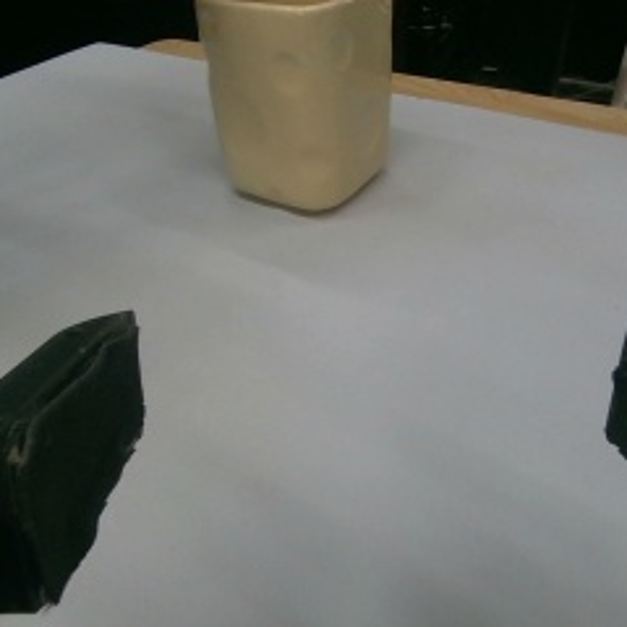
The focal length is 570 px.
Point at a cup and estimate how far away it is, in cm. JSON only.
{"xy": [296, 50], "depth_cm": 26.0}
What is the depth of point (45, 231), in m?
0.333
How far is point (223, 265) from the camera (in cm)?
29.6
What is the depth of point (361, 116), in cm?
30.4
